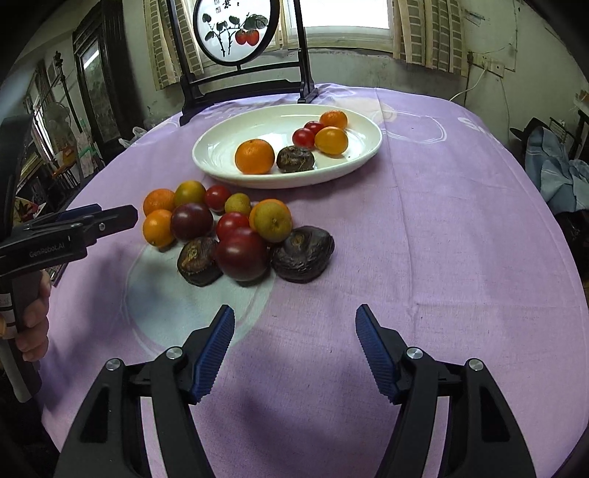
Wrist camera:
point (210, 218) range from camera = 19.0 centimeters
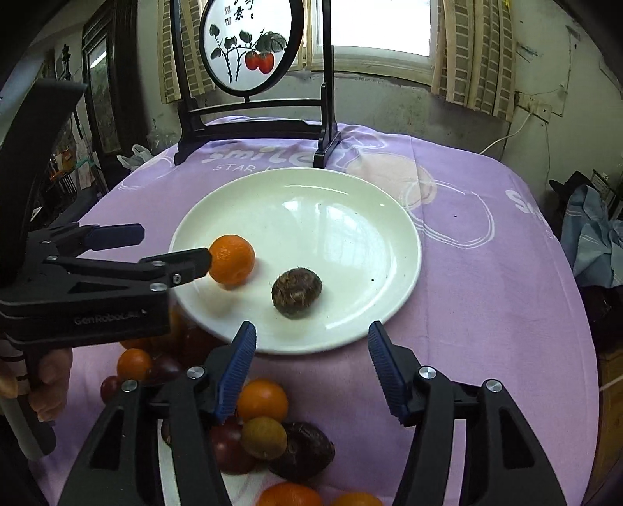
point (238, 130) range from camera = 44.4 centimeters
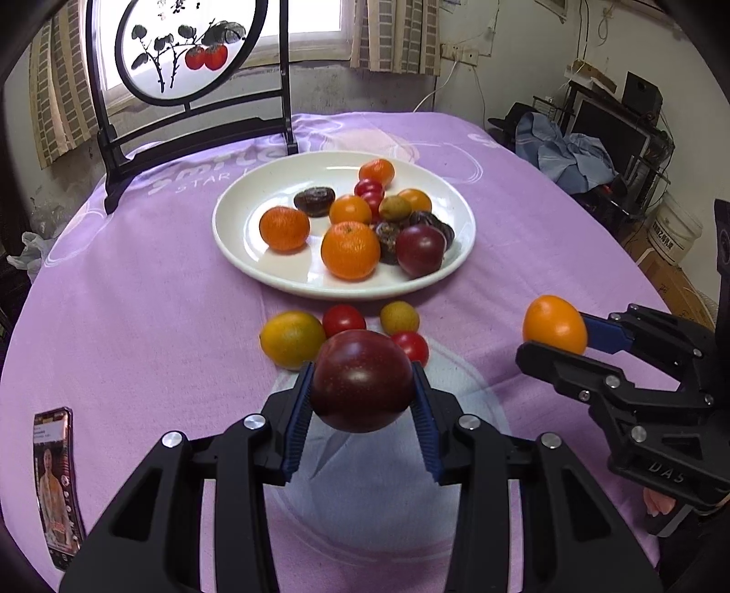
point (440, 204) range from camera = 29.3 centimeters
